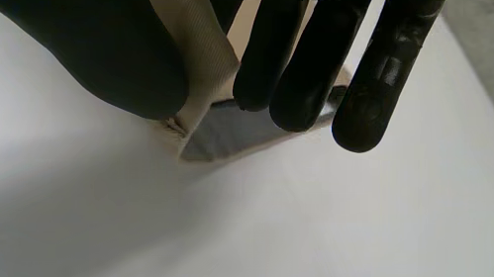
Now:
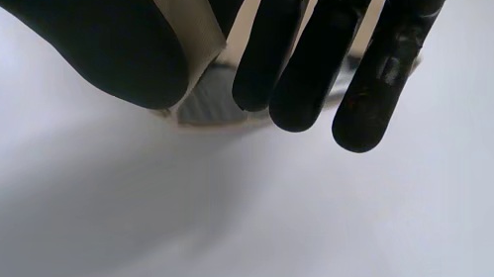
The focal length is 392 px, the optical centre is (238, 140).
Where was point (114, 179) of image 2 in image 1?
[81, 239]
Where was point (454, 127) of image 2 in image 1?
[414, 167]
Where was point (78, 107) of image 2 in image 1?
[45, 162]
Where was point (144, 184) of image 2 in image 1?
[112, 242]
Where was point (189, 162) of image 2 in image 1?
[159, 217]
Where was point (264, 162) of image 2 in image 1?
[235, 213]
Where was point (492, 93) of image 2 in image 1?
[447, 132]
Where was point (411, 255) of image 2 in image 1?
out of view
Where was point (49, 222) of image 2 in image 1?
out of view
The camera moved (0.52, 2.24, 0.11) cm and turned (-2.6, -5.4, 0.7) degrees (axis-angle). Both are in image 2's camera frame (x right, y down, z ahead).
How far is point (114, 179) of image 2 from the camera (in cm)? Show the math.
Same point in image 1: (81, 239)
Lens distortion: small
Without the rotation = (81, 239) rotated by (2.6, 5.4, -0.7) degrees = (125, 219)
Shift in y = 219 - 179 = 40 px
Pixels from centre = 219 - 140 = 79 px
Depth = (focal length × move down - pixels from centre × move ahead) / shift = (392 × 2.24 - 79 × 0.11) / 40 = (878.08 - 8.69) / 40 = 869.39 / 40 = 21.7 cm
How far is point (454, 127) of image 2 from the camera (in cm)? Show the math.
Same point in image 1: (414, 167)
Lens distortion: small
Without the rotation = (414, 167) rotated by (2.6, 5.4, -0.7) degrees = (460, 148)
Shift in y = 148 - 127 = 21 px
Pixels from centre = 148 - 140 = 8 px
Depth = (focal length × move down - pixels from centre × move ahead) / shift = (392 × 2.24 - 8 × 0.11) / 21 = (878.08 - 0.88) / 21 = 877.2 / 21 = 41.8 cm
